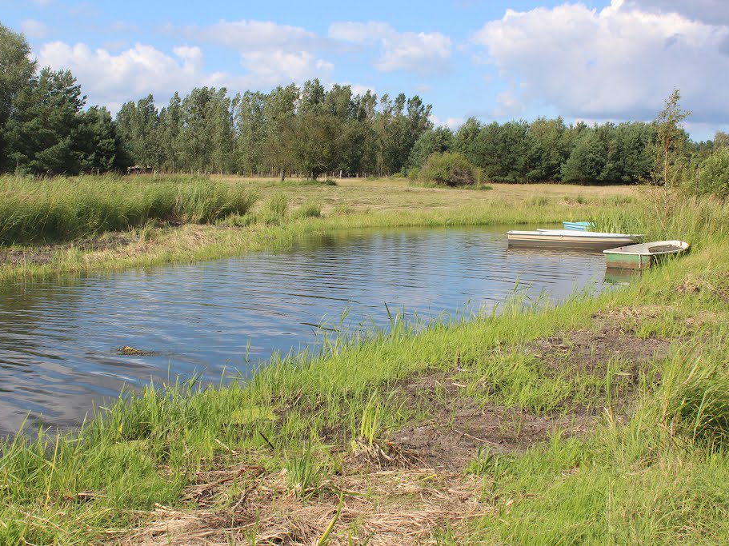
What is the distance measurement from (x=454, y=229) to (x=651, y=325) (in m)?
24.1

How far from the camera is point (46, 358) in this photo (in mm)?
8872

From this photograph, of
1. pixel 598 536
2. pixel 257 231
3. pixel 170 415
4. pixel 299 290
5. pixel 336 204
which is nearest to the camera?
pixel 598 536

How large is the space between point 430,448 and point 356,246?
19.3m

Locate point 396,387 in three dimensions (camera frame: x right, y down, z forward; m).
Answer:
(0.32, 1.15, 6.89)

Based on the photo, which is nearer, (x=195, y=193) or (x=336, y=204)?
(x=195, y=193)

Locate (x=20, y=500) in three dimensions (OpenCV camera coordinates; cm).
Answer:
(-211, 140, 423)

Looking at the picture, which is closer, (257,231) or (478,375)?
(478,375)

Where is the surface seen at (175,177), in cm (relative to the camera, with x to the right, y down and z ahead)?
(-963, -486, 3503)

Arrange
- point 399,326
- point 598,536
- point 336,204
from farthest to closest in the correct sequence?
point 336,204
point 399,326
point 598,536

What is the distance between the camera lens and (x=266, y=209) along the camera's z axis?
30.5m

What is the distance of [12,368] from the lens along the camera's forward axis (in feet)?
27.4

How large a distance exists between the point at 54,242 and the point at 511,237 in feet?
50.3

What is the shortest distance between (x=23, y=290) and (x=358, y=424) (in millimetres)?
10788

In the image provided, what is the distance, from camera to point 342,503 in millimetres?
3934

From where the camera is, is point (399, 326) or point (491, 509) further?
point (399, 326)

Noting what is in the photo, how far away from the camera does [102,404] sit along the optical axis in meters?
7.07

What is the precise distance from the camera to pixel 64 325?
10.8 m

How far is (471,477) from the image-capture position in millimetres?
4659

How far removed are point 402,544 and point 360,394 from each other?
2.79 metres

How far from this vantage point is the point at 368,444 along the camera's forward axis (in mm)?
5070

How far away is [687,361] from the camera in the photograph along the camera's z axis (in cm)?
591

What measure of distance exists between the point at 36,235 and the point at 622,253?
15946mm
